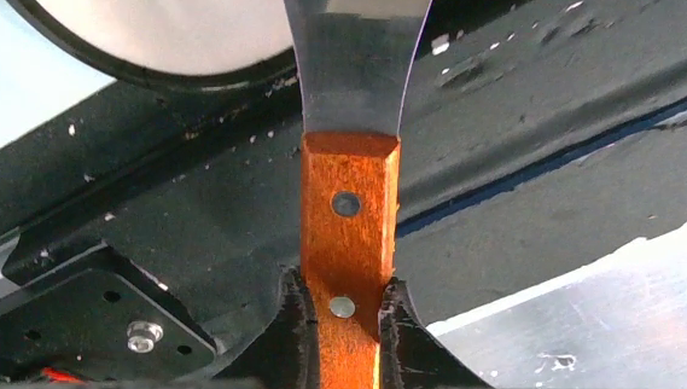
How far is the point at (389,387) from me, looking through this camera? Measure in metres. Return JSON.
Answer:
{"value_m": 0.076}
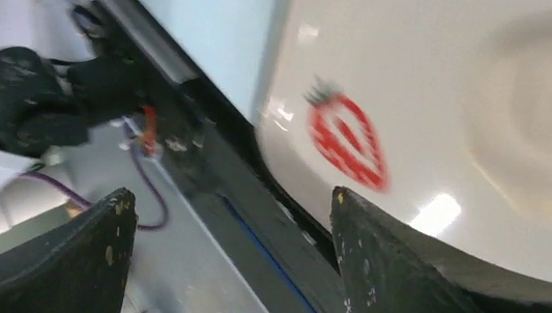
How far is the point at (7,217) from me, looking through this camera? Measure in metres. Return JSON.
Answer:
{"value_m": 0.683}
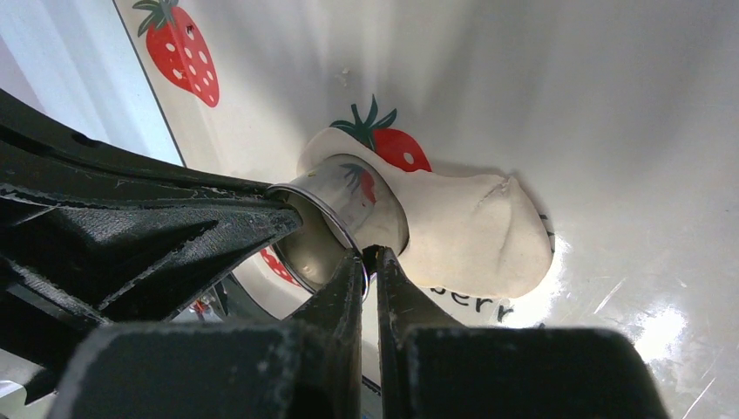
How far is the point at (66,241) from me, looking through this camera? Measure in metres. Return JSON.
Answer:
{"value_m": 0.124}
